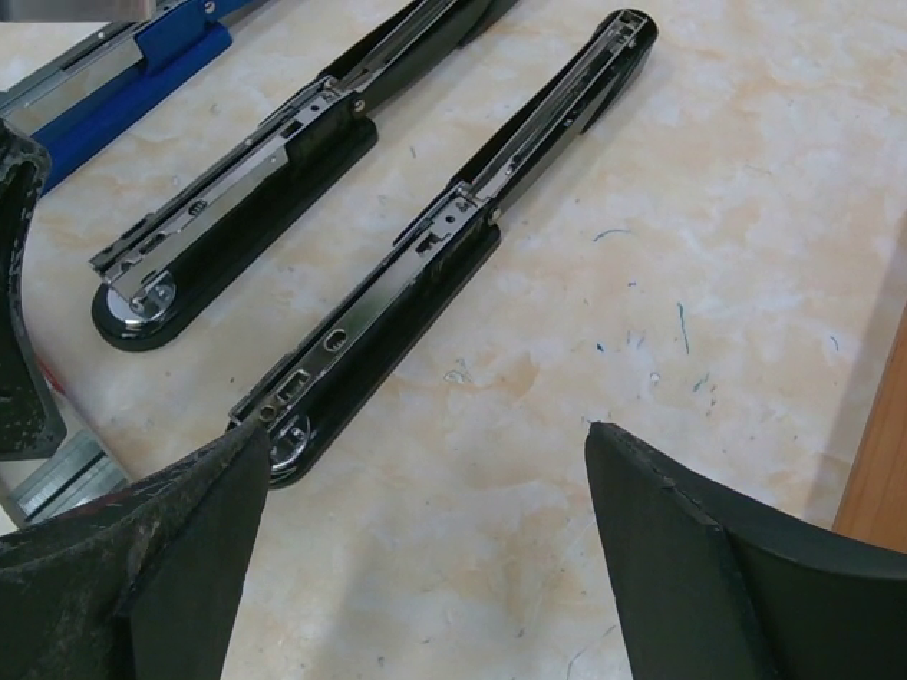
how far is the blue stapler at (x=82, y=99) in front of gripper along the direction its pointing 20 cm
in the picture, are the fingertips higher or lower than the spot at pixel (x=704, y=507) Higher
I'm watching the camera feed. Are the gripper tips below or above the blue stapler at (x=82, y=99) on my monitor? Below
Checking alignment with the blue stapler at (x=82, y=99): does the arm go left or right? Left
